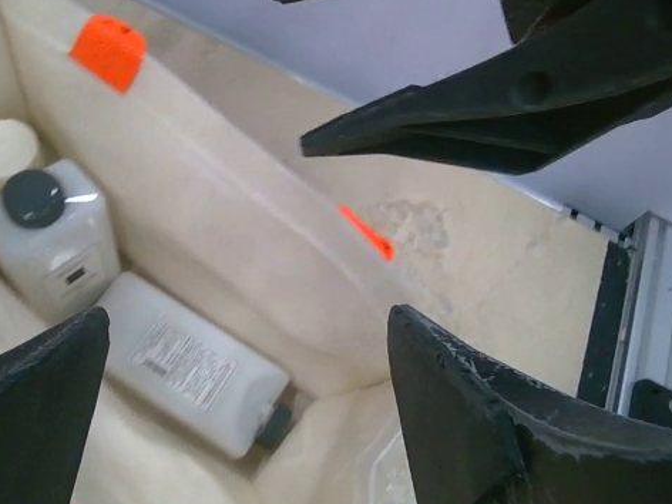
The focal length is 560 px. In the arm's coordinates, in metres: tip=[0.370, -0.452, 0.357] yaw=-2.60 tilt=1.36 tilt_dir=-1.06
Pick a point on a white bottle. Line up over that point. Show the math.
White bottle: pixel (171, 356)
Going straight down, the gripper lands at: (204, 465)
Gap right in the image: about -0.031 m
Gap up in the image: about 0.075 m
Image right, in the arm's axes = (cos(yaw), sin(yaw)) = (cos(-2.60), sin(-2.60)) = (-0.857, -0.516)
Image up, in the arm's axes = (-sin(yaw), cos(yaw)) = (0.516, -0.857)
Move = gap right * image right + gap up * image up = -0.031 * (-0.857, -0.516) + 0.075 * (0.516, -0.857) = (0.065, -0.048) m
Target = tip + move = (0.370, -0.452) + (0.065, -0.048) = (0.435, -0.500) m
Distance to move = sqrt(0.065^2 + (-0.048)^2) = 0.081 m
Already lined up (within 0.02 m)? 0.081 >= 0.02, so no
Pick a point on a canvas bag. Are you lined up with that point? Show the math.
Canvas bag: pixel (215, 221)
Going straight down, the gripper lands at: (204, 465)
Gap right in the image: about -0.007 m
Gap up in the image: about 0.121 m
Image right, in the arm's axes = (cos(yaw), sin(yaw)) = (cos(-2.60), sin(-2.60)) = (-0.857, -0.516)
Image up, in the arm's axes = (-sin(yaw), cos(yaw)) = (0.516, -0.857)
Move = gap right * image right + gap up * image up = -0.007 * (-0.857, -0.516) + 0.121 * (0.516, -0.857) = (0.068, -0.100) m
Target = tip + move = (0.370, -0.452) + (0.068, -0.100) = (0.438, -0.552) m
Distance to move = sqrt(0.068^2 + (-0.100)^2) = 0.121 m
Lined up (within 0.02 m)? 0.121 >= 0.02, so no
